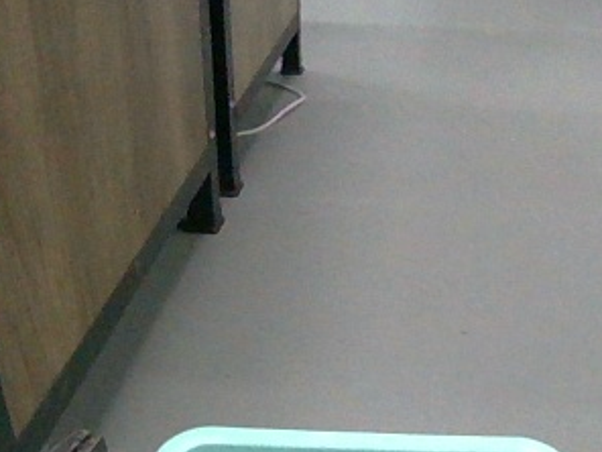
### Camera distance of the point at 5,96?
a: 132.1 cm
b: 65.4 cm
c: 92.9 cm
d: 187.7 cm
b

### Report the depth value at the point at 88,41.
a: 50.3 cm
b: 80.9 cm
b

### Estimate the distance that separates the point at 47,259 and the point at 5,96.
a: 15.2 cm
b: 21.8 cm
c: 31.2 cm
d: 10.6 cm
a

